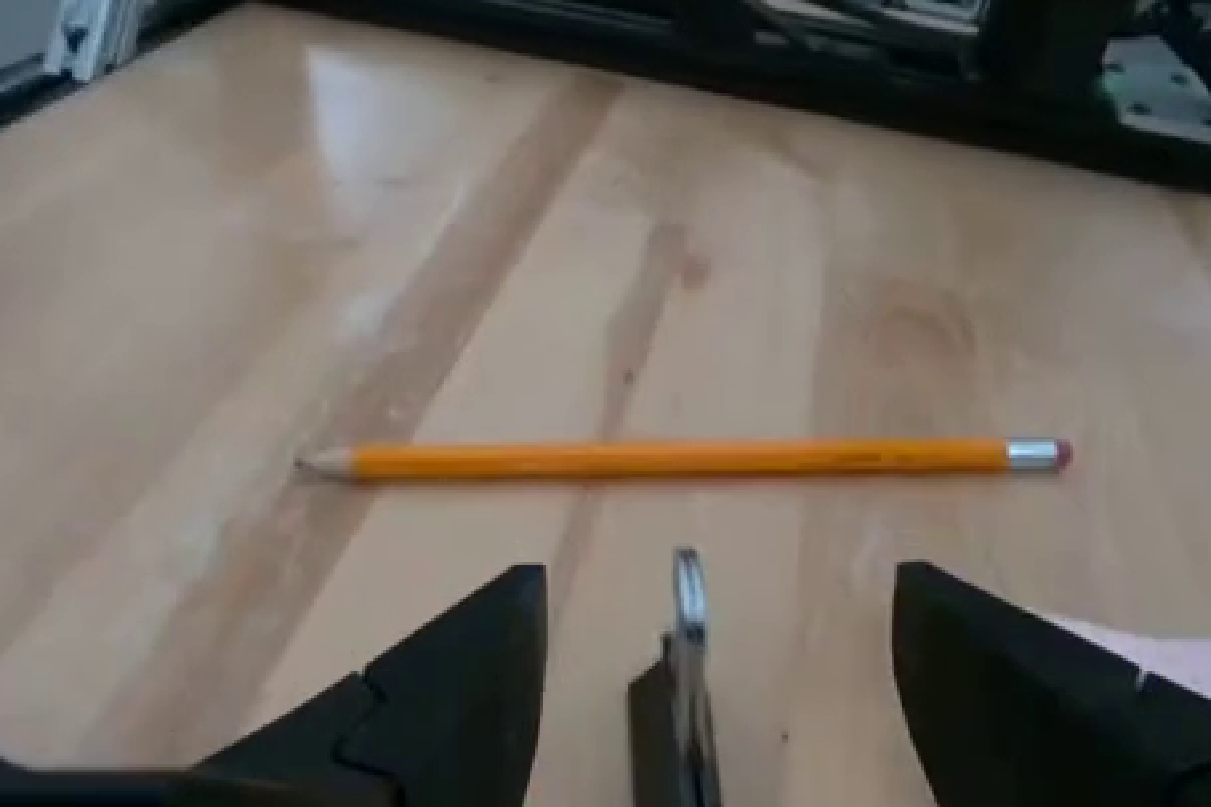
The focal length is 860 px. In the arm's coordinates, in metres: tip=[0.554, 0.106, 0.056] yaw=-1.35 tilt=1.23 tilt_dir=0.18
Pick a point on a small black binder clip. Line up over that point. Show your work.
Small black binder clip: at (680, 728)
Going straight down, the gripper lands at: (666, 783)
Offset right in the image ≈ 0.002 m
Offset up in the image ≈ 0.010 m
Image right, in the arm's axes = (cos(yaw), sin(yaw)) = (cos(-1.35), sin(-1.35)) = (0.219, -0.976)
Image up, in the arm's axes = (-sin(yaw), cos(yaw)) = (0.976, 0.219)
Move = offset right · image right + offset up · image up = 0.002 · (0.219, -0.976) + 0.010 · (0.976, 0.219) = (0.010, 0.000) m
Goal = tip + move = (0.554, 0.106) + (0.010, 0.000) = (0.564, 0.106) m
Length of the move = √(0.010² + 0.000²) = 0.010 m
Lined up to begin with (within 0.02 m)? 0.010 < 0.02, so yes
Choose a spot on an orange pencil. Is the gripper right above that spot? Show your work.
Orange pencil: at (682, 459)
Going straight down, the gripper lands at: (666, 783)
Offset right in the image ≈ 0.006 m
Offset up in the image ≈ 0.083 m
Image right, in the arm's axes = (cos(yaw), sin(yaw)) = (cos(-1.35), sin(-1.35)) = (0.219, -0.976)
Image up, in the arm's axes = (-sin(yaw), cos(yaw)) = (0.976, 0.219)
Move = offset right · image right + offset up · image up = 0.006 · (0.219, -0.976) + 0.083 · (0.976, 0.219) = (0.082, 0.012) m
Goal = tip + move = (0.554, 0.106) + (0.082, 0.012) = (0.636, 0.118) m
Length of the move = √(0.082² + 0.012²) = 0.083 m
Lined up (within 0.02 m)? 0.083 ≥ 0.02, so no
